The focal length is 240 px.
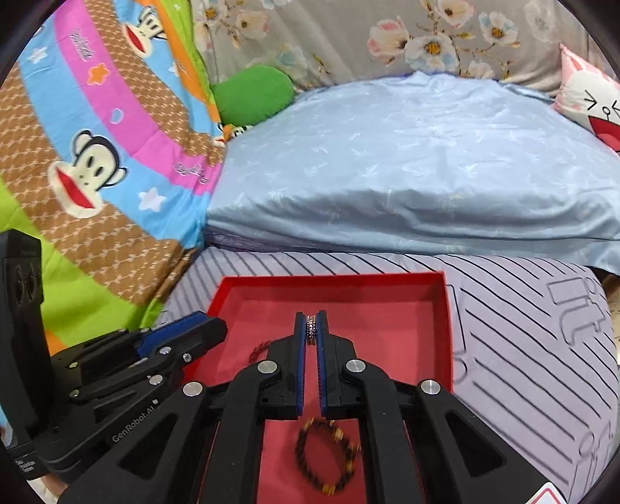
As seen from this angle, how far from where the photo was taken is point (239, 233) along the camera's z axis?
0.455 m

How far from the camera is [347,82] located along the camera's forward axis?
803 millimetres

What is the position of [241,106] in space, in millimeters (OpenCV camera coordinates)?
(-267, -592, 756)

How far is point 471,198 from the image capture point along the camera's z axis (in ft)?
0.856

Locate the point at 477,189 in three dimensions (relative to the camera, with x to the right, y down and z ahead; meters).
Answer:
(0.225, -0.096, 0.258)

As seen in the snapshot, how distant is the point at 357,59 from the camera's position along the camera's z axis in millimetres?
698

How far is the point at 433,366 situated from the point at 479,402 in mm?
58

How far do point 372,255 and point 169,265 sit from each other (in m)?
0.353

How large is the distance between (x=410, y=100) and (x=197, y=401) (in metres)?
0.778

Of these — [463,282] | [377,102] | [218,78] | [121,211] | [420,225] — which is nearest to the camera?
[463,282]

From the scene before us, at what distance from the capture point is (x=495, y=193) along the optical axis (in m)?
0.247

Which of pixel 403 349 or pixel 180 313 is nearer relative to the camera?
pixel 403 349

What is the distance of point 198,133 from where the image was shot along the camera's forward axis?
1.905 ft

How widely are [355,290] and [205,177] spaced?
0.466 m

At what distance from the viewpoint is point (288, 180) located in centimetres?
39.9

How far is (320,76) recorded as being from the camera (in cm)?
80.4

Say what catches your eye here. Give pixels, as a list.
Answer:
- striped grey sheet (523,349)
- thin studded ring (310,330)
- brown-and-gold bead bracelet (326,458)

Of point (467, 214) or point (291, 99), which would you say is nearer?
point (467, 214)
